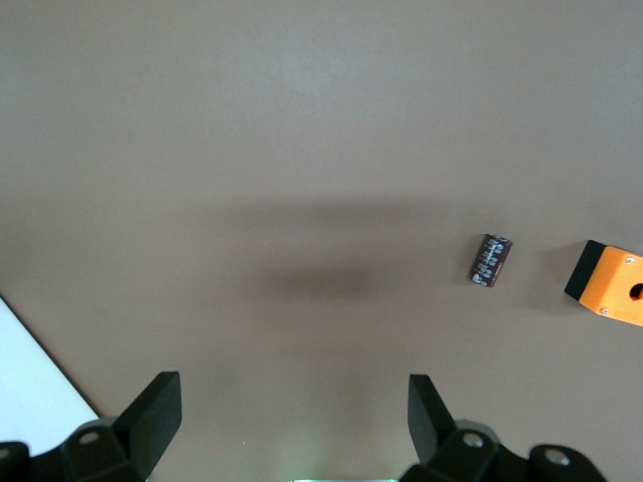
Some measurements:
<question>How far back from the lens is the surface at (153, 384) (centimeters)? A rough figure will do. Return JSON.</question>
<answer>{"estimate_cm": 13}</answer>
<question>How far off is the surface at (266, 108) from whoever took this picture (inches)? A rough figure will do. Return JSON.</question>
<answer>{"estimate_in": 17}</answer>
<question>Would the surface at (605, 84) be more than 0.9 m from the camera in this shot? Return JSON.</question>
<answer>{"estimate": false}</answer>
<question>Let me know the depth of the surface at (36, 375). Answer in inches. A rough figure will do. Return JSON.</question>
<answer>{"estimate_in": 20}</answer>
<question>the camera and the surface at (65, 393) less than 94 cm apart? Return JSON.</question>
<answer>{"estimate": true}</answer>
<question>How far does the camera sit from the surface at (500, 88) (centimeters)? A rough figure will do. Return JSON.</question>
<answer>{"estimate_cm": 44}</answer>
